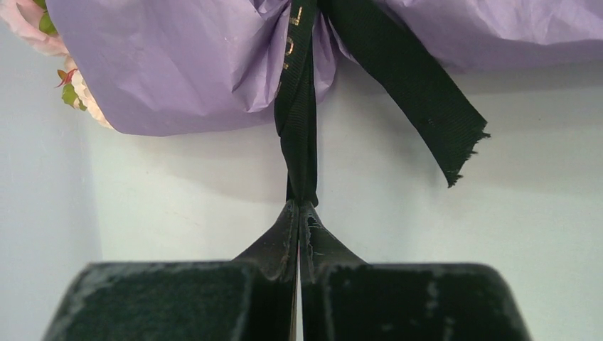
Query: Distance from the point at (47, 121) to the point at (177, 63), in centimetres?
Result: approximately 40 cm
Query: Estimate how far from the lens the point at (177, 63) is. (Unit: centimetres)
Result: approximately 15 cm
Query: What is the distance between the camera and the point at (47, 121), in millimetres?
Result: approximately 420 mm
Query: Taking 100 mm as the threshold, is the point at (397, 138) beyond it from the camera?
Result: yes
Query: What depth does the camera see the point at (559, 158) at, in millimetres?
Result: approximately 119 mm
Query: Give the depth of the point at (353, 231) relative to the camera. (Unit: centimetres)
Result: approximately 18 cm
